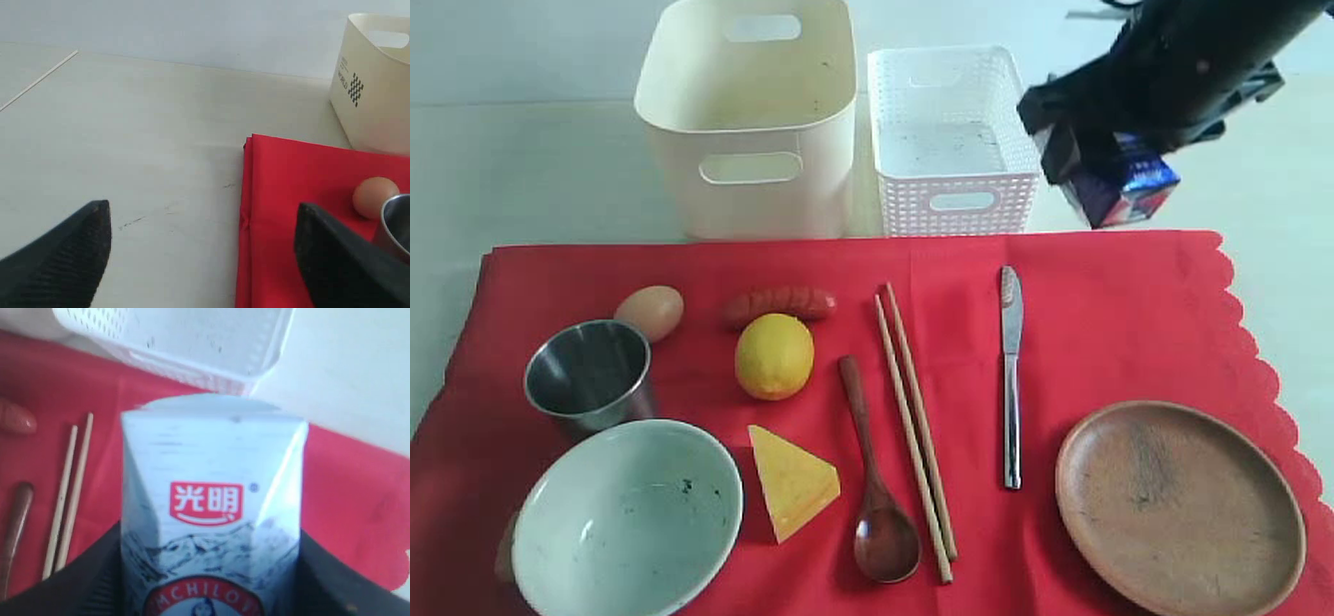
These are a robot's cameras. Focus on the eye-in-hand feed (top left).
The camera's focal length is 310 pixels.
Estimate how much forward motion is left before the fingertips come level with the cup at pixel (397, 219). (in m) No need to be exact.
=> It's 0.12m.
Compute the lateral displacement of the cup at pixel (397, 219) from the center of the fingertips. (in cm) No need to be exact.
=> 16cm right to line up with the cup at pixel (397, 219).
